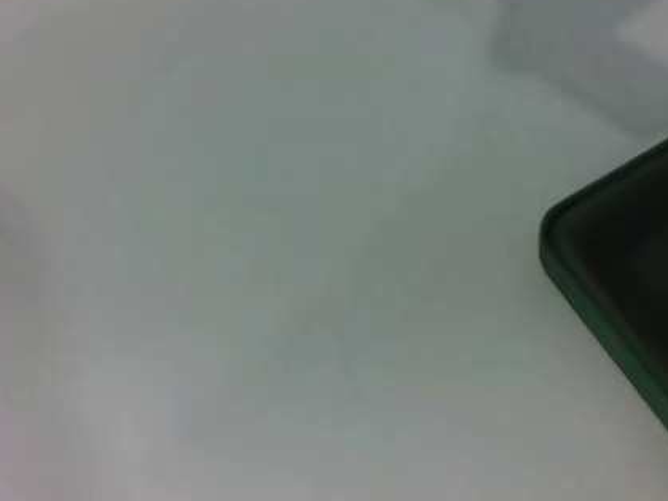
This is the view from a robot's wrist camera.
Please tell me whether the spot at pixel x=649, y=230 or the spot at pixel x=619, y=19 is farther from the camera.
spot at pixel x=619, y=19
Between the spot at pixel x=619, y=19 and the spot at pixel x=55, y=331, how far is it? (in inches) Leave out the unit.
7.0
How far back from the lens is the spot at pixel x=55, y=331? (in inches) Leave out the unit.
10.0
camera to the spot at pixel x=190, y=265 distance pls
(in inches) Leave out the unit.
10.2
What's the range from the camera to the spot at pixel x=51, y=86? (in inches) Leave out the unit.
11.5
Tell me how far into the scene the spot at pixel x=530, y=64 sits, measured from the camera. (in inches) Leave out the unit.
10.7
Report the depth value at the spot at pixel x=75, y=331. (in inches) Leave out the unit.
10.0
